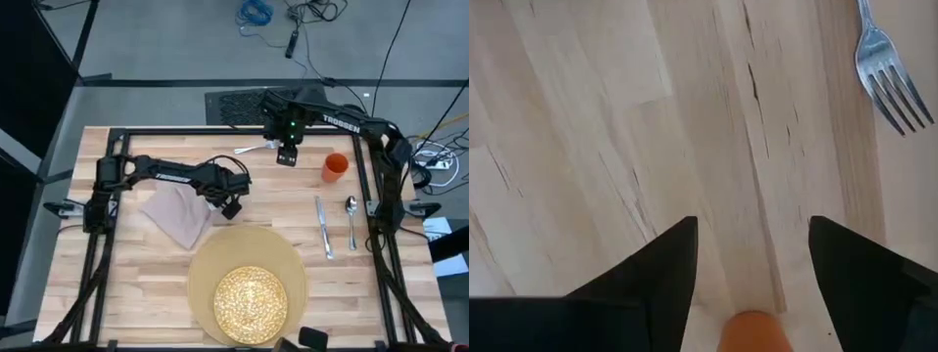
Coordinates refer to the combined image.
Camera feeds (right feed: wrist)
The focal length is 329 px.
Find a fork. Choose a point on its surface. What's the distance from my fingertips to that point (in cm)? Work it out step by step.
Where the fingertips would meet: pixel (754, 228), depth ≈ 10.9 cm
Fork: pixel (883, 62), depth ≈ 21.6 cm
Forward = object depth - fingertip depth = 21.6 - 10.9 = 10.7 cm
Right of the fingertips ≈ 9.6 cm
Down from the fingertips ≈ -9.1 cm
Straight-line distance = √(forward² + right² + down²) = √(10.7² + 9.6² + (-9.1)²) = 17.0 cm
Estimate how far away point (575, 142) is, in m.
0.236
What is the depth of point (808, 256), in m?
0.264
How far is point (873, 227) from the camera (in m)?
0.256
